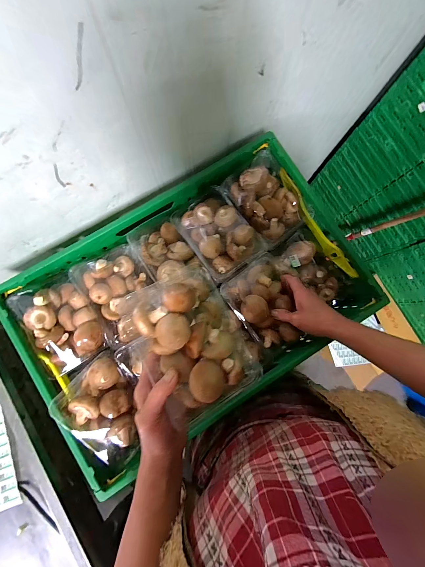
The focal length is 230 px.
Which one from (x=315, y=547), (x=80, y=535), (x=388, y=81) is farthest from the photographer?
(x=388, y=81)

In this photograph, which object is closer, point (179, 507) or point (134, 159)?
point (179, 507)

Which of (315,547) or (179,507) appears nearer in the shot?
(315,547)

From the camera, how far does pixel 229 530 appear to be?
0.20 meters

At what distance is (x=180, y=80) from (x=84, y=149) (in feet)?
0.50

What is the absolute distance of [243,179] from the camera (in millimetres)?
459

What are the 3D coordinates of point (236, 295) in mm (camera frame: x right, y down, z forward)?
(45, 23, 439)

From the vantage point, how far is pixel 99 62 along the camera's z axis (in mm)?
239

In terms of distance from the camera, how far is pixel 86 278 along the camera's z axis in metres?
0.43

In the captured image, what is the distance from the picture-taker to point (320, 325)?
0.37 metres

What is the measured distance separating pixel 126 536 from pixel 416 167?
914 millimetres

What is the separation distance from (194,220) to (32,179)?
25.7 cm

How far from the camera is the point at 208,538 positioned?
0.692 feet

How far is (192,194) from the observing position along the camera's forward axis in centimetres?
47.7

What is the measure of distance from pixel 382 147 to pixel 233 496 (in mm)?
851

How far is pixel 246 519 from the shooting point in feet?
0.65

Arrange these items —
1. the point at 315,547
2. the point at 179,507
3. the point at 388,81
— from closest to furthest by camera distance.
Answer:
the point at 315,547
the point at 179,507
the point at 388,81

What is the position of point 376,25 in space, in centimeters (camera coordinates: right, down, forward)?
(28.3, -44.5, 40.3)

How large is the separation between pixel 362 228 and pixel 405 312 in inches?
13.71

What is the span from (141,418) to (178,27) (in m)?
0.41

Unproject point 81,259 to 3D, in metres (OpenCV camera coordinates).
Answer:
(-0.264, -0.048, 0.472)

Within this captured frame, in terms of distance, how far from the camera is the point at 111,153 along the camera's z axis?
345 millimetres
